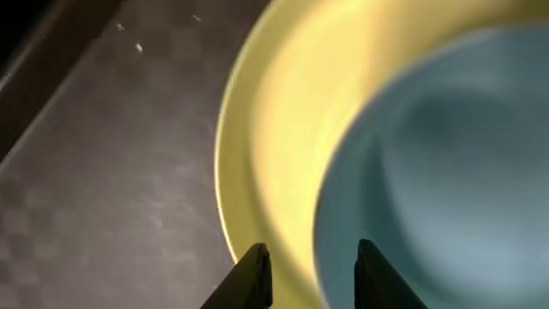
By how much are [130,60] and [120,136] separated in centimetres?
3.3

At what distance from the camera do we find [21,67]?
0.158m

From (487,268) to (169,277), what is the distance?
136 mm

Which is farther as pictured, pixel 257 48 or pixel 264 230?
pixel 264 230

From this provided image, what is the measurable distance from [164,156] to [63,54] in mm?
58

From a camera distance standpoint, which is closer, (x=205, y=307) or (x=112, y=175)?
(x=205, y=307)

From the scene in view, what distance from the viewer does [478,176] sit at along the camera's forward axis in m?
0.141

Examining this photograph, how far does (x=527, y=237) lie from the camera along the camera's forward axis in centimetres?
14.0

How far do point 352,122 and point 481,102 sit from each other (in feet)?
0.158

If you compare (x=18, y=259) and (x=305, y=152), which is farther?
(x=18, y=259)

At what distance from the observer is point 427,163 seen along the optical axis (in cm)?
14.4

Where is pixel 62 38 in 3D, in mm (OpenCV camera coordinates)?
(-84, -47, 156)

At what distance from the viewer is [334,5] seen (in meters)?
0.137

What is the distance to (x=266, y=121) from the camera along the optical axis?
15.1 cm

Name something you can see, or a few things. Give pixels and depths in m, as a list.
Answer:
- blue bowl [485, 185]: 0.141 m

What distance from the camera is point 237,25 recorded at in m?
0.152

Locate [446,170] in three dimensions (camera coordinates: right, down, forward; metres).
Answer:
(0.067, 0.006, 0.143)

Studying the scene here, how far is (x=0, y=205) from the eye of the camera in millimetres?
184
